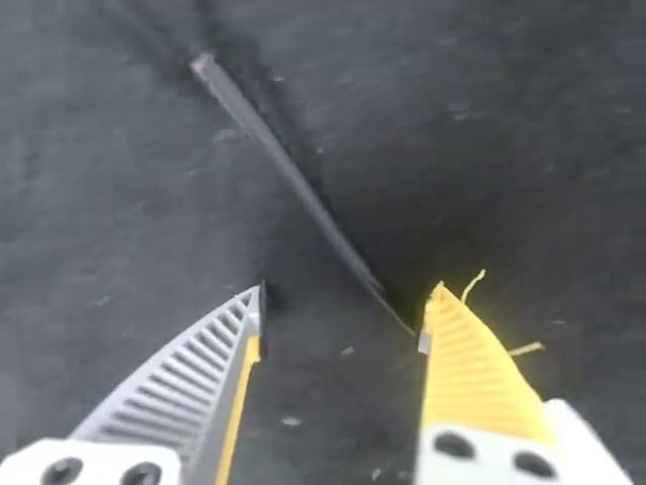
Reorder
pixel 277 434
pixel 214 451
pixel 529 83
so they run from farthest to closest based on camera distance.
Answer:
pixel 277 434 > pixel 529 83 > pixel 214 451

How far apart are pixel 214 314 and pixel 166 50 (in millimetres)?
58

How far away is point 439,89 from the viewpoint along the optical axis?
0.331ft

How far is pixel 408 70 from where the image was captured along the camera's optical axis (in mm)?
99

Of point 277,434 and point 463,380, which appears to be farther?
point 277,434

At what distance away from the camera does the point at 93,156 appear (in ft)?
0.339

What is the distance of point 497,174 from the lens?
0.360ft

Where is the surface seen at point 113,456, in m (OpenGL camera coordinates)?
(-0.030, -0.033, -0.069)

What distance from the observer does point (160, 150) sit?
0.339 ft

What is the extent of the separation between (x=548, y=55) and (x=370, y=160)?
0.043 meters

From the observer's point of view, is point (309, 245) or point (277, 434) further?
point (277, 434)

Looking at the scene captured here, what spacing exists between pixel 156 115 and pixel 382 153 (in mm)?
51

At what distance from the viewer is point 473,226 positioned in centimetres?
11.5

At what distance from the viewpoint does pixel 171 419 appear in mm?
81

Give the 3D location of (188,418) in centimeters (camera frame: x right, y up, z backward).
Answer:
(-2.2, -3.2, -8.2)

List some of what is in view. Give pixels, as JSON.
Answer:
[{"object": "black cable", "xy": [284, 163]}]

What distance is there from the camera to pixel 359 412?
143 millimetres

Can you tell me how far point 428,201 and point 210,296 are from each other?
0.199ft
